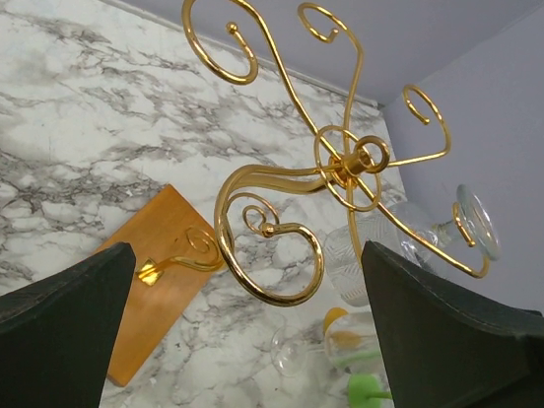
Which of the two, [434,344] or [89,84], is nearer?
[434,344]

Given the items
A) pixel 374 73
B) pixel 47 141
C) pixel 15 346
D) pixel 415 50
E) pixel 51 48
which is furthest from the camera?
pixel 374 73

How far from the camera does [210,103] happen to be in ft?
2.046

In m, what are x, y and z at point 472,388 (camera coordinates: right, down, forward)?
(0.038, 0.035, 0.073)

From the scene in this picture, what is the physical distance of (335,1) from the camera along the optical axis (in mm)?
661

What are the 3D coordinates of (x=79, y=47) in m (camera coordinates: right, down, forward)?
(-0.260, -0.211, 0.511)

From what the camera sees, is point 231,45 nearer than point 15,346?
No

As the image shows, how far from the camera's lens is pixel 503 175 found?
2.546 ft

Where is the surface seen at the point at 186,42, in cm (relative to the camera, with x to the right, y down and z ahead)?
(-14.3, -27.0, 64.0)

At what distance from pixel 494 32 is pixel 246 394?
2.752 feet

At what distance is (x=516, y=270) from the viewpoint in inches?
29.28

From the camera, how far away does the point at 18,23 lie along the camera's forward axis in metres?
0.470

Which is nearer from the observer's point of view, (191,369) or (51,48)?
(191,369)

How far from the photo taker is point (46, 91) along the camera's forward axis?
46.2 centimetres

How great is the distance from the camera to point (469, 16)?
2.451 ft

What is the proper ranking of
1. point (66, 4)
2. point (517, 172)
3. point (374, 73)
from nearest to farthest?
point (66, 4) < point (517, 172) < point (374, 73)

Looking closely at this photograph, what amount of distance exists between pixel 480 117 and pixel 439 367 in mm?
867

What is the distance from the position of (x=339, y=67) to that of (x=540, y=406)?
84.8cm

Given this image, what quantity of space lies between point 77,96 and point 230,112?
240 mm

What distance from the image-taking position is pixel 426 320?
9.3 centimetres

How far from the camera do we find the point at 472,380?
2.87 inches

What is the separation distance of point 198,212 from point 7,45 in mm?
304

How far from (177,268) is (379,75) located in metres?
0.670
